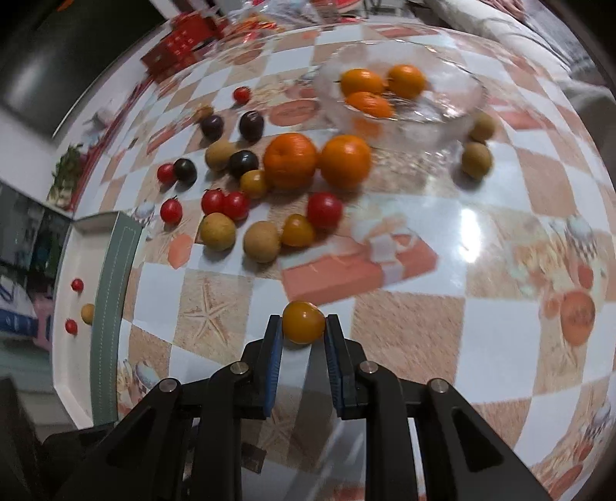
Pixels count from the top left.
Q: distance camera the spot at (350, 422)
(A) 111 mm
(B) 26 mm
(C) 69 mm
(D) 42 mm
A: A
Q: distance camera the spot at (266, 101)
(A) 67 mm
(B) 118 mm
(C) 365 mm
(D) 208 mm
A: D
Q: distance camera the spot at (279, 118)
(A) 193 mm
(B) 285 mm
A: A
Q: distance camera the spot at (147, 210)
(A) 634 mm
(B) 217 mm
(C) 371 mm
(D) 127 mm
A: B
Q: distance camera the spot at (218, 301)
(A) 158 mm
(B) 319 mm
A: A
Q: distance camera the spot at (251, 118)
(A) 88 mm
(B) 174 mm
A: B
